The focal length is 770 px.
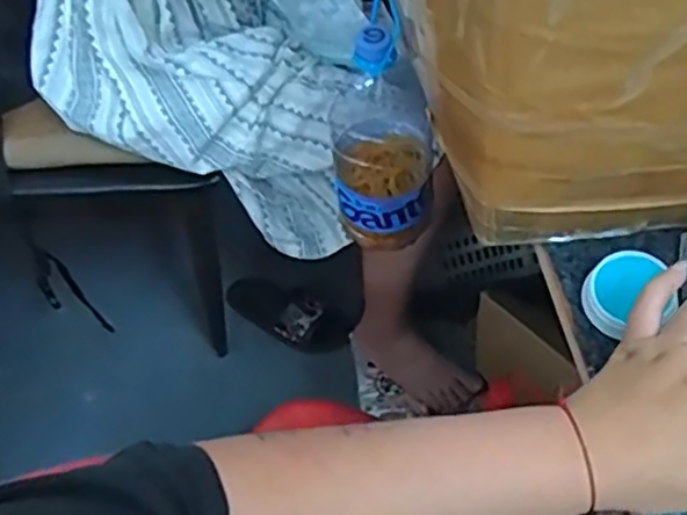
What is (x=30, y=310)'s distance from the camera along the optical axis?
128.1 centimetres

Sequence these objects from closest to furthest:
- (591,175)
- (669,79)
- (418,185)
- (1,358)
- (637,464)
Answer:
(637,464)
(669,79)
(591,175)
(418,185)
(1,358)

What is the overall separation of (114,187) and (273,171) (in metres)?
0.201

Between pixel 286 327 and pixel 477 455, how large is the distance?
898 millimetres

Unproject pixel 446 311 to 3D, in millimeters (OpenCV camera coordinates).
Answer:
(176, 91, 1292)

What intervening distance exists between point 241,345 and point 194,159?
1.536 ft

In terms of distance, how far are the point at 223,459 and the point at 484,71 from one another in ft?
0.909

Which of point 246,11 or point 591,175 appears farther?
point 246,11

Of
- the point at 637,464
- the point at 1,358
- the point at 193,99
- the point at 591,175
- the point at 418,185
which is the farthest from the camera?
the point at 1,358

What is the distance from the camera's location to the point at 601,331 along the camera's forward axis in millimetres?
509

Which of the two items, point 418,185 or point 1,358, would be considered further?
point 1,358

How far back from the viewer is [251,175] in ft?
3.272

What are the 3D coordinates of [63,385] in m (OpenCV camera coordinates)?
(-0.458, 0.212, 1.353)

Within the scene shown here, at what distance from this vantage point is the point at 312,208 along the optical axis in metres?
1.049

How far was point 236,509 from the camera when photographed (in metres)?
0.389

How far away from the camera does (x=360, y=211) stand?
0.751 meters

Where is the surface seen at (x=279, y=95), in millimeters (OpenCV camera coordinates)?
(-74, -196, 950)

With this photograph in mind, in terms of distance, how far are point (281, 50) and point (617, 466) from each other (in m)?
0.708

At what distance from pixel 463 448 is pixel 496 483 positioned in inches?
0.97

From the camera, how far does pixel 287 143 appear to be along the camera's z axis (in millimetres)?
972

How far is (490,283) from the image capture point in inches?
50.90

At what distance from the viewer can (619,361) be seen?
439 millimetres

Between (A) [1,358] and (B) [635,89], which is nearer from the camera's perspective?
(B) [635,89]
